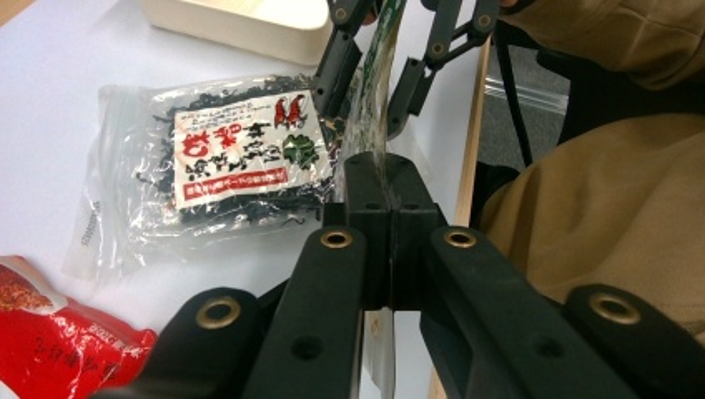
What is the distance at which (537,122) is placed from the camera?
4.344 ft

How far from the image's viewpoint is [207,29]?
36.9cm

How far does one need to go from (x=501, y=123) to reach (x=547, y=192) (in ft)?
3.653

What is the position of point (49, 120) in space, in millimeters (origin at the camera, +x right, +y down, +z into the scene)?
(-276, -72, 326)

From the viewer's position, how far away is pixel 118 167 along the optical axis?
0.290 metres

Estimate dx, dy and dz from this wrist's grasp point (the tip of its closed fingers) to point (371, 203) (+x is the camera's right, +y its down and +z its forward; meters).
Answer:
(0.000, 0.006, -0.016)

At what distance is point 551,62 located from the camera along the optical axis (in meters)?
0.436

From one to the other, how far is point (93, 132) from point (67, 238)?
0.105 metres

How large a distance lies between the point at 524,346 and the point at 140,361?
242 millimetres

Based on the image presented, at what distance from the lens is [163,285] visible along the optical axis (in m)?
0.257

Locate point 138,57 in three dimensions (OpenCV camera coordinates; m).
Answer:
(-0.223, -0.149, 0.373)

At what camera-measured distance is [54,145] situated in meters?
0.312

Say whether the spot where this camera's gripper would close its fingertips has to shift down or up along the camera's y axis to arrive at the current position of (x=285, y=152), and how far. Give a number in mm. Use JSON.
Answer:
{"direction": "up", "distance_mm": 34}

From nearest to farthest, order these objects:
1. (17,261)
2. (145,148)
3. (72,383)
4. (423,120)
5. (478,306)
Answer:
(478,306) → (72,383) → (17,261) → (145,148) → (423,120)

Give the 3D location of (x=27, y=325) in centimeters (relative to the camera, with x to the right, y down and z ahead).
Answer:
(-20.0, 7.7, 22.0)

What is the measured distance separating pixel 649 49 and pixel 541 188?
5.90 inches

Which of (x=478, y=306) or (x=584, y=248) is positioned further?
(x=584, y=248)

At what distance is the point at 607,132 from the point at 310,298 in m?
0.382

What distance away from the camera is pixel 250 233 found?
0.272 m

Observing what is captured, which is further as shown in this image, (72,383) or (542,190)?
(542,190)

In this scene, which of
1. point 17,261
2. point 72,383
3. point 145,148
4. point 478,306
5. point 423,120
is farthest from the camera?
point 423,120

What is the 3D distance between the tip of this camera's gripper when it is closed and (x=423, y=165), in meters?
0.216

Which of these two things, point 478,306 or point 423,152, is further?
point 423,152

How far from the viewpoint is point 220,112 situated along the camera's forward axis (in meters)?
0.317

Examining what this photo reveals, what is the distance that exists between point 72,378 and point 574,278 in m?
0.309

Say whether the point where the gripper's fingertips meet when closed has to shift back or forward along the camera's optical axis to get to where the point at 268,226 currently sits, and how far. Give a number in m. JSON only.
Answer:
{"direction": "forward", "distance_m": 0.160}

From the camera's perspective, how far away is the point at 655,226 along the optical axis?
0.655 feet
